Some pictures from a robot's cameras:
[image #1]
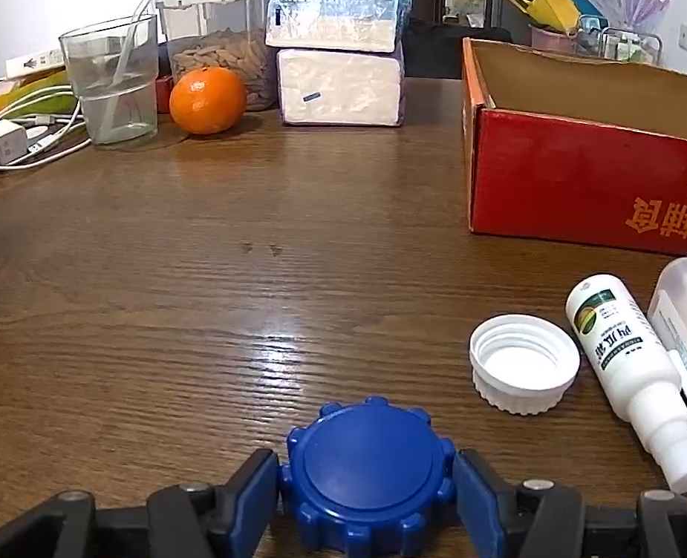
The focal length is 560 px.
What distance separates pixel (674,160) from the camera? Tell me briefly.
Roughly 244 millimetres from the viewpoint.
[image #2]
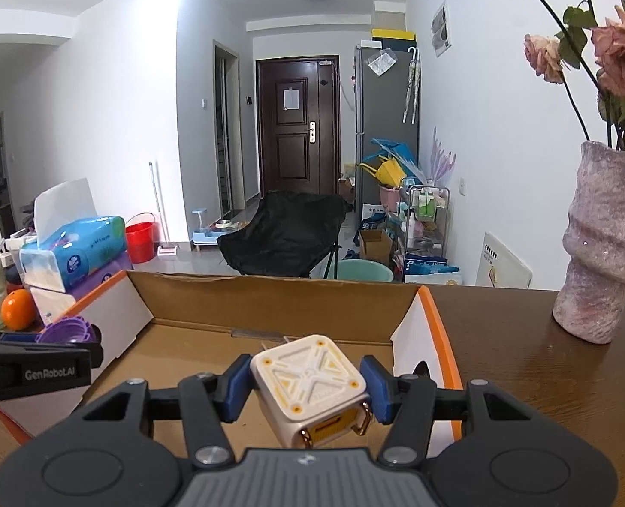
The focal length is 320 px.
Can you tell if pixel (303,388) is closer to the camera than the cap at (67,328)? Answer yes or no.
yes
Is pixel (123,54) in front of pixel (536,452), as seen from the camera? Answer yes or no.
no
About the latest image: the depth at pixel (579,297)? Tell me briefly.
Looks like 294 millimetres.
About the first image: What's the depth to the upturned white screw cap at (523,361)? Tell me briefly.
Close to 195 millimetres.
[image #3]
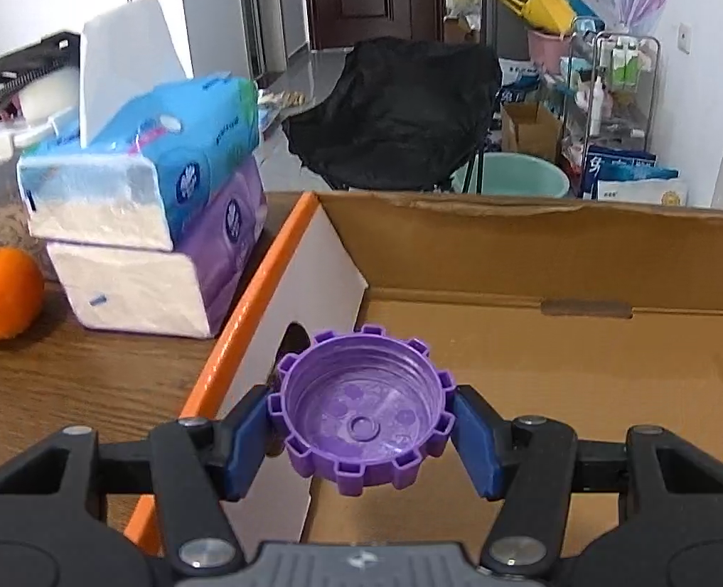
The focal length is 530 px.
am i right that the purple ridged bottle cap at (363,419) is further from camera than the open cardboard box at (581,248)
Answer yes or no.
no
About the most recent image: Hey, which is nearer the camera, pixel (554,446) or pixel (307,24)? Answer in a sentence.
Pixel (554,446) is in front.
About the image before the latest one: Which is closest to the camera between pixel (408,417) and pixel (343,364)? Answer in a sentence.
Pixel (408,417) is closest.
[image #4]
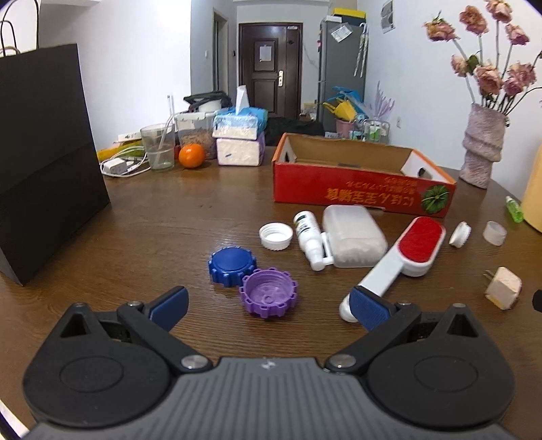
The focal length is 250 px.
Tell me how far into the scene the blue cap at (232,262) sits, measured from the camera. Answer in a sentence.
It's roughly 270 millimetres from the lens.
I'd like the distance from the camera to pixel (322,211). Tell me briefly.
Around 401 millimetres.
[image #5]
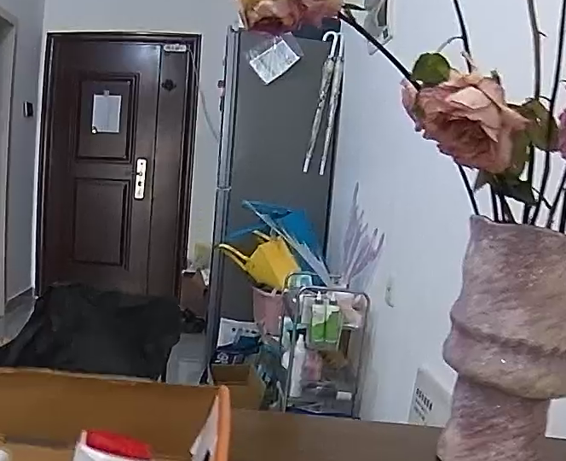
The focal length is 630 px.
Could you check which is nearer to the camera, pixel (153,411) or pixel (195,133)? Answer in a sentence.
It looks like pixel (153,411) is nearer.
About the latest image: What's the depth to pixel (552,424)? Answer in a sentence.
It's roughly 897 millimetres from the lens.
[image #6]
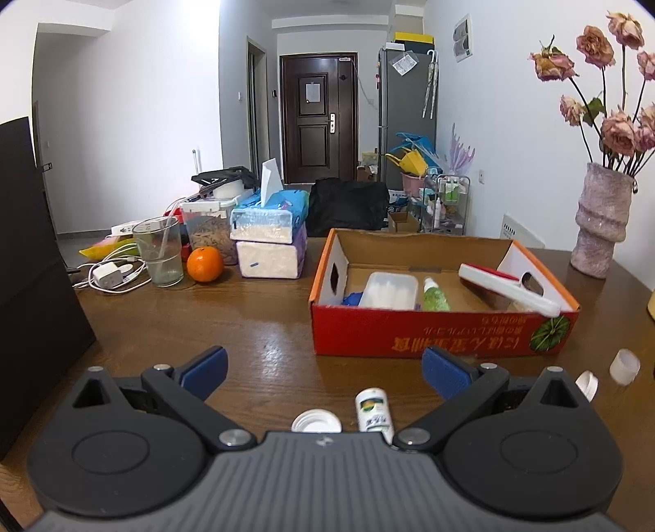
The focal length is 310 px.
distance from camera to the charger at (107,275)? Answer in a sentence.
The depth is 460 millimetres.
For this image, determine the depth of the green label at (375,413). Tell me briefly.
235 millimetres, roughly.
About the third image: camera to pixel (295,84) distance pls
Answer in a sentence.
The camera is 3356 millimetres from pixel (295,84).
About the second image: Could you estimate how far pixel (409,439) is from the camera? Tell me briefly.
Close to 59 millimetres.
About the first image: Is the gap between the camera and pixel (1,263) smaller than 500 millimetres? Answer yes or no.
yes
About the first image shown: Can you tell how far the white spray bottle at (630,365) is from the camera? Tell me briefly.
Around 173 millimetres.
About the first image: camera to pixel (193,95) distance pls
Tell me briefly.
Roughly 423 millimetres from the viewpoint.
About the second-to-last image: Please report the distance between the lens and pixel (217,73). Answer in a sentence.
It's roughly 4727 millimetres from the lens.
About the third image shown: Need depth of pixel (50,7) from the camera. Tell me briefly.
Estimated at 2161 millimetres.
